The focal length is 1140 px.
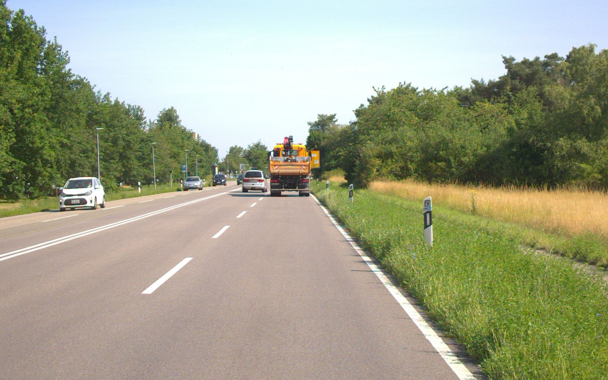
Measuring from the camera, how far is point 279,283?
15.8 metres

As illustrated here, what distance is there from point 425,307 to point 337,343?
275cm

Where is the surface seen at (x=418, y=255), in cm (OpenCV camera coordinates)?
(161, 92, 1611)

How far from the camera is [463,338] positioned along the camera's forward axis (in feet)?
34.1

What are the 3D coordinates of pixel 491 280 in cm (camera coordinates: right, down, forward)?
(202, 97, 1228)

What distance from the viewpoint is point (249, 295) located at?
1428cm

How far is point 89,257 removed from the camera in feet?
65.4

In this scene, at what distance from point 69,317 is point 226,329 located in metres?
1.97

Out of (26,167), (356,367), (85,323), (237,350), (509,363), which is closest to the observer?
(509,363)

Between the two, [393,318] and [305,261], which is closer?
[393,318]

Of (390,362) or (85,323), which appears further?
(85,323)

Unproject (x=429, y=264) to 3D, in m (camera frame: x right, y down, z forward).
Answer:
(1.65, 0.96, 14.95)

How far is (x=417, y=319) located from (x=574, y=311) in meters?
2.07

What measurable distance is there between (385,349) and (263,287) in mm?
5405

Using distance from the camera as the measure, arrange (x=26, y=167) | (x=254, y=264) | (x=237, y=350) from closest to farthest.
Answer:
(x=237, y=350), (x=254, y=264), (x=26, y=167)

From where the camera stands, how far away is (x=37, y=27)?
75.7 meters

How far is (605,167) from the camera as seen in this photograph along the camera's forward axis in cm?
7420

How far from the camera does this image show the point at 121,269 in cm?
1782

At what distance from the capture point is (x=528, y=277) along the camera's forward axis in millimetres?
14098

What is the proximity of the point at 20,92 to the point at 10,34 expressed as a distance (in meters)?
13.2

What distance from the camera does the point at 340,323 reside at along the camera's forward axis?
11.6 metres

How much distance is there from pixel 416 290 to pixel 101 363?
635 cm

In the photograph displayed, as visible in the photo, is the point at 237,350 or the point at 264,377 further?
the point at 237,350
